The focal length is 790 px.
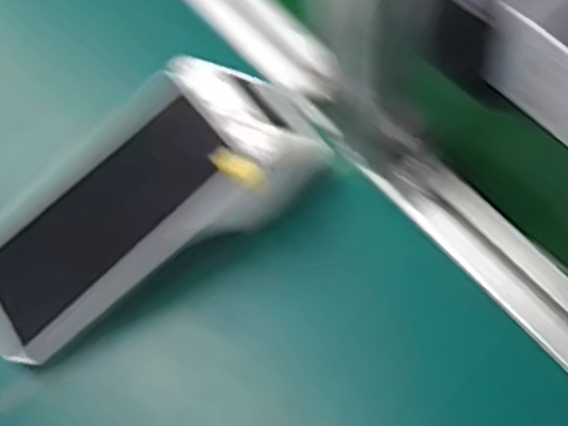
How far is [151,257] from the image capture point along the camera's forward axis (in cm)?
43.2

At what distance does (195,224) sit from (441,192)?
148 mm

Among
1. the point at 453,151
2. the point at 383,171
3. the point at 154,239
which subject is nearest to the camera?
the point at 154,239

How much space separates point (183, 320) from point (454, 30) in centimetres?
25.3

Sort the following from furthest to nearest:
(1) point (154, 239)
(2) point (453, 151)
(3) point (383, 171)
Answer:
(2) point (453, 151)
(3) point (383, 171)
(1) point (154, 239)

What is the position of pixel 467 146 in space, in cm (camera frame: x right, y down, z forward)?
(12.9, -4.7, 54.3)

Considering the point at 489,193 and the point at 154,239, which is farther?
the point at 489,193

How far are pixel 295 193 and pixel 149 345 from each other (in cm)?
11.9

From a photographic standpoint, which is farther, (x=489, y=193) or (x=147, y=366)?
(x=489, y=193)

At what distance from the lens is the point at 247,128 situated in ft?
1.436

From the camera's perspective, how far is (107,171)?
1.521 feet

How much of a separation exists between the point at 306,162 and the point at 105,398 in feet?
0.559

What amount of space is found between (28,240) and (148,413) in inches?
4.84

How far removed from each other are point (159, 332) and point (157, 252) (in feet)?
0.165

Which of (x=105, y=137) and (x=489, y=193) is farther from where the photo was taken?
(x=489, y=193)

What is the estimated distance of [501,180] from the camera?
0.548m

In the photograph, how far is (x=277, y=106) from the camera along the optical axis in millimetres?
476

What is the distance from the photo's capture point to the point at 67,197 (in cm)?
46.7

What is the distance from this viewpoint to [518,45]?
451 millimetres

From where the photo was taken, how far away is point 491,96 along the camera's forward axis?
527mm

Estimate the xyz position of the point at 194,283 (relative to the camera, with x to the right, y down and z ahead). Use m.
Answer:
(-0.051, 0.040, 0.458)

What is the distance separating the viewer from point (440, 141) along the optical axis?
544 millimetres

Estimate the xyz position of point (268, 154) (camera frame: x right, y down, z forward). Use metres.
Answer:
(-0.008, -0.032, 0.429)
